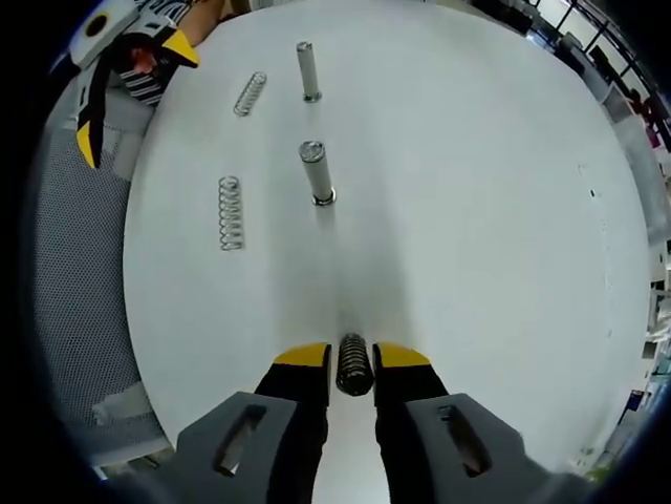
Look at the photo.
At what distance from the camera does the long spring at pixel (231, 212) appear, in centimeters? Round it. 14 cm
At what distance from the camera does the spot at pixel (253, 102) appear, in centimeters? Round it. 16 cm
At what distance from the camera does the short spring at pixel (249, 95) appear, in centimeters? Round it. 16 cm
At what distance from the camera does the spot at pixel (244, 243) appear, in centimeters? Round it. 14 cm
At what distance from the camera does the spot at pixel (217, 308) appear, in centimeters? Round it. 13 cm
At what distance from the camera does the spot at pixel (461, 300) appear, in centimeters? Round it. 13 cm
